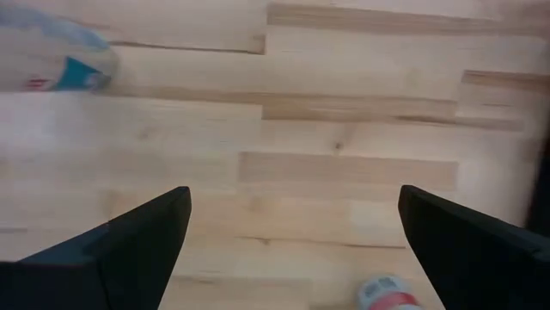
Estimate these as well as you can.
Input: If the goal is clearance from the blurred blue-and-silver can located at (59, 63), is the correct sideways move for the gripper right or left?
Output: Right
Input: Tell me whether the blurred blue-and-silver can located at (59, 63) needs to go down or up in the image to reach the red-topped can located at (391, 295).
Output: Down
Input: answer left or right: which way must the red-topped can located at (391, 295) move to be horizontally centred in the image?
Output: Left
Input: With a forward move of 6.7cm, do the fingertips end up beyond where they'd be level with the red-topped can located at (391, 295)?
Output: No
